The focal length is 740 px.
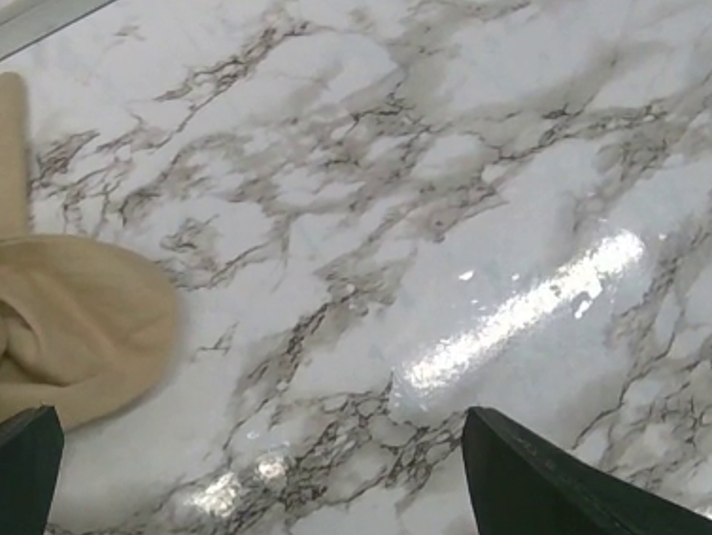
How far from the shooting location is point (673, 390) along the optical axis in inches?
16.30

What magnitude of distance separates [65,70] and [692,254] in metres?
0.38

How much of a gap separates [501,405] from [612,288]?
9.2 cm

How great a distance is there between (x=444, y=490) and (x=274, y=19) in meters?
0.29

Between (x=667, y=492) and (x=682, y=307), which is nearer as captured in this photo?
(x=667, y=492)

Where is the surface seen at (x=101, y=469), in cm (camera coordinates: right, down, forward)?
(-13.8, 10.9, 38.3)

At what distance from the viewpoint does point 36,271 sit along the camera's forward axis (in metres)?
0.38

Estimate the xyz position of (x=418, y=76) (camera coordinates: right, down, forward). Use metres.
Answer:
(0.036, -0.112, 0.454)

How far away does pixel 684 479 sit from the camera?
1.318 feet

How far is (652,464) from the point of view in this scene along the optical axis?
40.3 centimetres

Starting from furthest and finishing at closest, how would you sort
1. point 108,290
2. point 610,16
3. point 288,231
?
point 610,16 > point 288,231 > point 108,290

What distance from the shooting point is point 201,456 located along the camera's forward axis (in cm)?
38.8

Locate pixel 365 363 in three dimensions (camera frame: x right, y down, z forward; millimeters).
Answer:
(5, 53, 407)

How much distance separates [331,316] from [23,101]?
0.23m

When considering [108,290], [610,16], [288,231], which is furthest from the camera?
[610,16]

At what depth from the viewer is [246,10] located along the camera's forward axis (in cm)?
46.0

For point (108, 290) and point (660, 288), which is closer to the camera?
point (108, 290)

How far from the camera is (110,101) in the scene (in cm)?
43.9

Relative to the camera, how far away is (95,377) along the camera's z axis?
1.230 ft

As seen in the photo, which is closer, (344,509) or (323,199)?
(344,509)

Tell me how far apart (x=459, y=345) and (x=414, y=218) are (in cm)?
7.6

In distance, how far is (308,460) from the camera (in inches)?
15.43

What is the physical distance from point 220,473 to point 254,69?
9.35 inches
